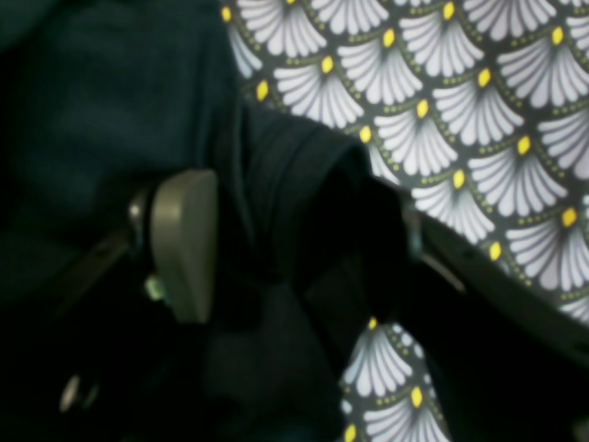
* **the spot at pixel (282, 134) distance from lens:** 11 cm
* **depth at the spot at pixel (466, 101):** 13 cm
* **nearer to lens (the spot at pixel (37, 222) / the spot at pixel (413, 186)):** the spot at pixel (37, 222)
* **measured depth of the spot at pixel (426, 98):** 13 cm
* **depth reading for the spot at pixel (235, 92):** 11 cm
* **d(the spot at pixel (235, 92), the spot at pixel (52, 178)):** 6 cm
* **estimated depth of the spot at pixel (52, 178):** 10 cm
